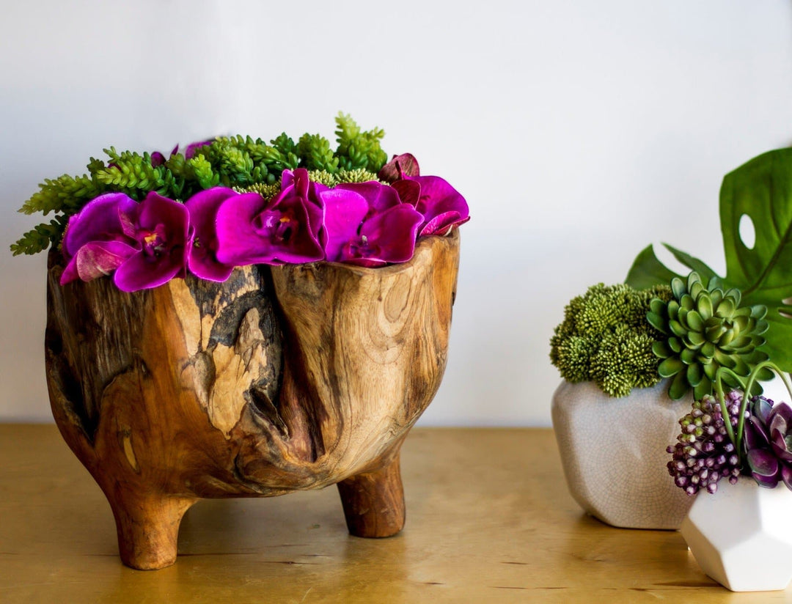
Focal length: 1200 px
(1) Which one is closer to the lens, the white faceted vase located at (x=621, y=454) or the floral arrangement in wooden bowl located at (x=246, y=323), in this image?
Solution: the floral arrangement in wooden bowl
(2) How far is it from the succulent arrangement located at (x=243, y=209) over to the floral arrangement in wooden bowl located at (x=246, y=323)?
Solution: ~79 millimetres
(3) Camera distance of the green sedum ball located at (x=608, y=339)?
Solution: ~989 millimetres
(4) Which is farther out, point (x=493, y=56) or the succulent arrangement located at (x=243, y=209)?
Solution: point (x=493, y=56)
